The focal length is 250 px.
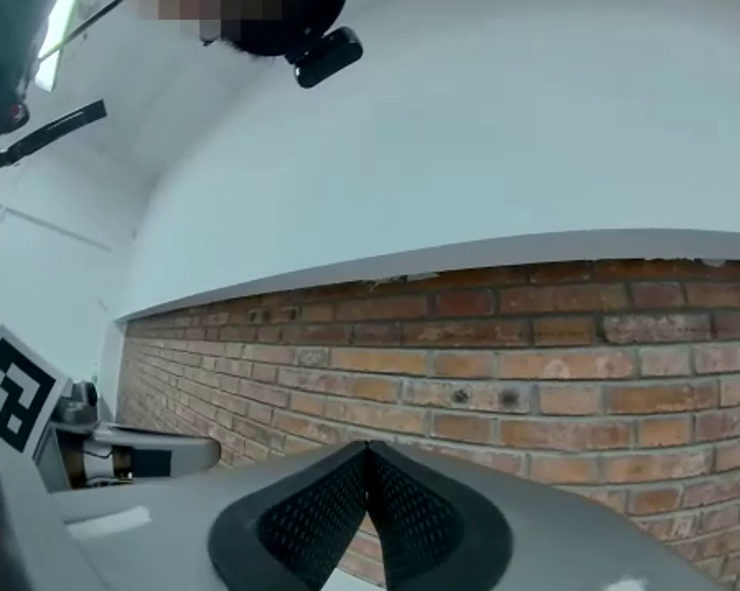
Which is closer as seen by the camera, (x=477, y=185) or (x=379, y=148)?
(x=477, y=185)

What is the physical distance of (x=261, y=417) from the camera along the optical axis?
23.09 inches

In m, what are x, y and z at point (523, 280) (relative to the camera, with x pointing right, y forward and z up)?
(0.273, 0.398, 0.032)

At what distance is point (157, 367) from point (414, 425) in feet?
4.563

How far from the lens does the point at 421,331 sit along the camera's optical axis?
1.509ft

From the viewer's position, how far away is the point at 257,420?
58.9 centimetres

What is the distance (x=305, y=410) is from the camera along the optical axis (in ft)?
1.728

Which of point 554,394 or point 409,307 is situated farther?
point 409,307

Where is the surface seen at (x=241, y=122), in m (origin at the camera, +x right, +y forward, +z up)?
(-0.617, 1.013, 0.855)

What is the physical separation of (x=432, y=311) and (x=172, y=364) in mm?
1193

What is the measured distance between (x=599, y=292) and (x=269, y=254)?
64.9cm

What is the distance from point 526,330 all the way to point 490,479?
0.382m

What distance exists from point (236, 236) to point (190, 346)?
590 mm

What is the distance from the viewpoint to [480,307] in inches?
16.58

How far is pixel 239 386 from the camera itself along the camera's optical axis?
663mm

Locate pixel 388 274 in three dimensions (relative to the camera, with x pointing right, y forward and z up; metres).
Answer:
(0.034, 0.463, 0.041)

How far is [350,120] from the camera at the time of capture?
54.6 centimetres

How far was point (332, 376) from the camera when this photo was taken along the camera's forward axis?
52.2cm

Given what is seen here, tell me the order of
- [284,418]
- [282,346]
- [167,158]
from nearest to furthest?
[284,418] → [282,346] → [167,158]

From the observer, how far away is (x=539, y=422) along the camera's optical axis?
0.313 meters

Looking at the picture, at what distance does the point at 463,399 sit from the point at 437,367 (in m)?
0.073

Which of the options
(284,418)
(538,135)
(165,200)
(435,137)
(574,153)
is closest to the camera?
(574,153)

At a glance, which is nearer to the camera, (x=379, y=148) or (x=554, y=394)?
(x=554, y=394)
